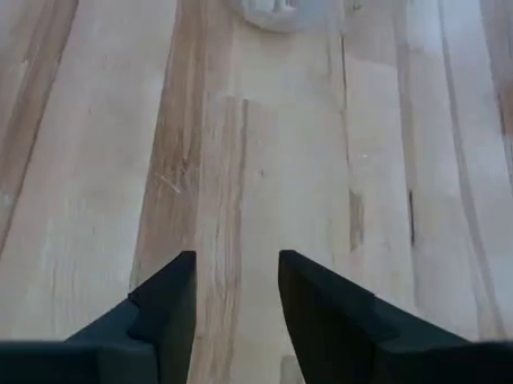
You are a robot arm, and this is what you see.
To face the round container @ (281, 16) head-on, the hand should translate 4.7 cm to the right and 10.0 cm up.
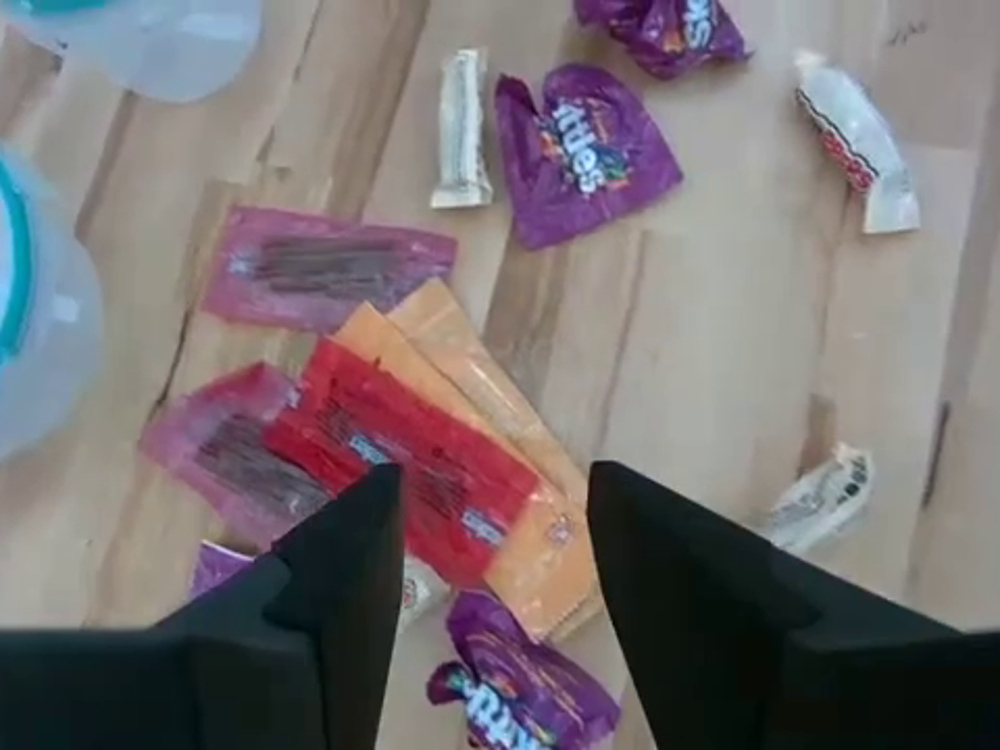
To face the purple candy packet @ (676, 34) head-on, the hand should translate 8.9 cm to the right and 9.7 cm up.
